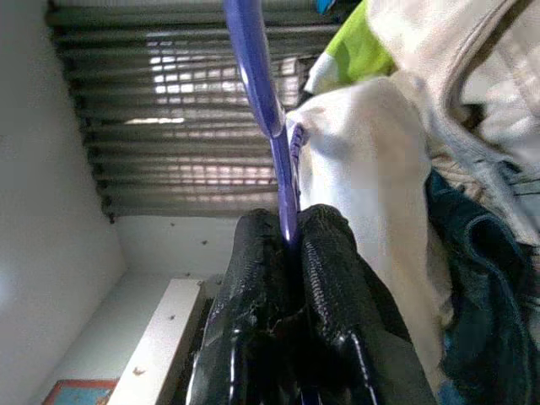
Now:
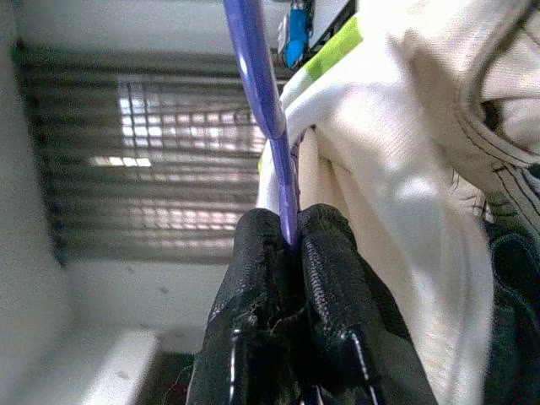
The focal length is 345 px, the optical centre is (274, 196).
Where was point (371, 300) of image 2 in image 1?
on the gripper
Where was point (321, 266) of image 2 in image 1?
on the gripper
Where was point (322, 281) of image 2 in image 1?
on the gripper
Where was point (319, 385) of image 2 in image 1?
on the gripper
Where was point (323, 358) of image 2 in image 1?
on the gripper
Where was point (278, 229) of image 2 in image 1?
on the gripper
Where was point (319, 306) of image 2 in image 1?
on the gripper
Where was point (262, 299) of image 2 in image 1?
on the gripper
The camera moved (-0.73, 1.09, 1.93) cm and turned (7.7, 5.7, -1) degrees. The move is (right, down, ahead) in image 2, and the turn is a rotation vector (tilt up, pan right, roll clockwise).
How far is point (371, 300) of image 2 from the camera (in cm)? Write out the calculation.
Same point in image 1: it moves with the camera, so can't triangulate
Depth ≈ 6.2 cm
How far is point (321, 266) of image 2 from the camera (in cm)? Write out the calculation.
Same point in image 1: it moves with the camera, so can't triangulate
Depth ≈ 6.8 cm
